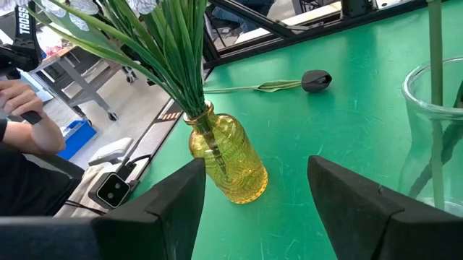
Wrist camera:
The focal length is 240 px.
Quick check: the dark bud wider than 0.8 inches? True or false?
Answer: True
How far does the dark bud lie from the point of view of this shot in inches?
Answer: 14.2 inches
